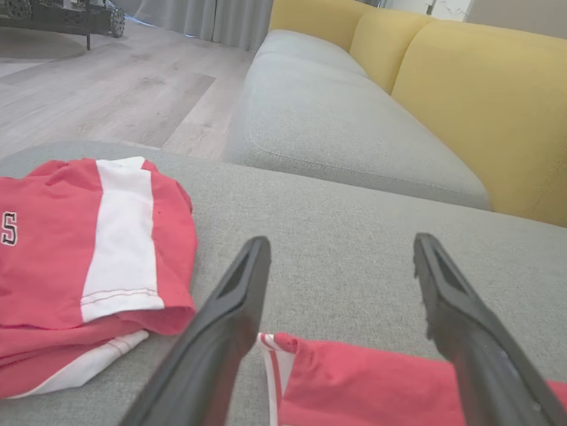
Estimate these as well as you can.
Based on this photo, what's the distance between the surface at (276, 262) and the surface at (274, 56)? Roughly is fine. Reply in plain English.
Approximately 132 cm.

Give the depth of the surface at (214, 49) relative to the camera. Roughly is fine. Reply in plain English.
Around 321 cm.

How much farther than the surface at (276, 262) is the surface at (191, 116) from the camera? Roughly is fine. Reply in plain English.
The gap is 137 cm.

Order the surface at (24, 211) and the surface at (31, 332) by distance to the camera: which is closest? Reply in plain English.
The surface at (31, 332) is the nearer one.

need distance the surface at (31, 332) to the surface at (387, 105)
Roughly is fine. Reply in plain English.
Roughly 106 cm.

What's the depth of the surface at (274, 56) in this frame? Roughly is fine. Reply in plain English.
I'd estimate 146 cm.

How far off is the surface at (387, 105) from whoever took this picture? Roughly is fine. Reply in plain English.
The surface at (387, 105) sits about 108 cm away.

